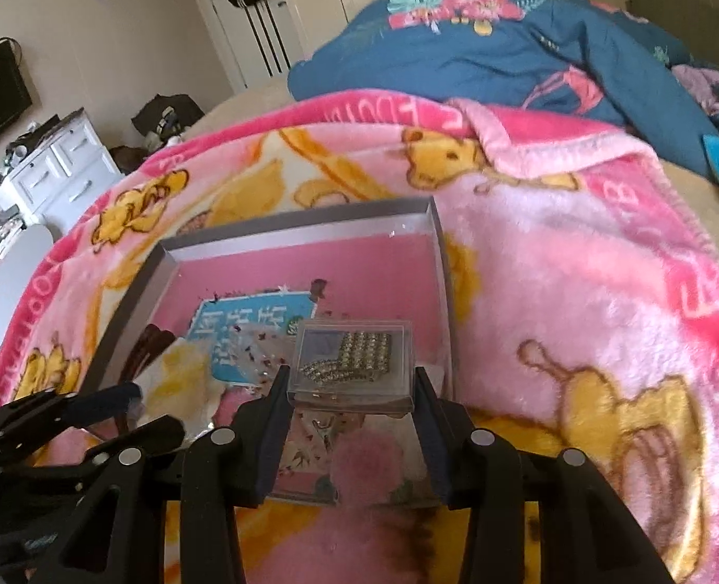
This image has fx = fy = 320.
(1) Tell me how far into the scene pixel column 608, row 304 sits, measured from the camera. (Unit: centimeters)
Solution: 18.4
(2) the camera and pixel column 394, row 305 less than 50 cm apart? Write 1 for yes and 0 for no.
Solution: 1
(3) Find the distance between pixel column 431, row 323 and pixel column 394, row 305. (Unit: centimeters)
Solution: 3.2
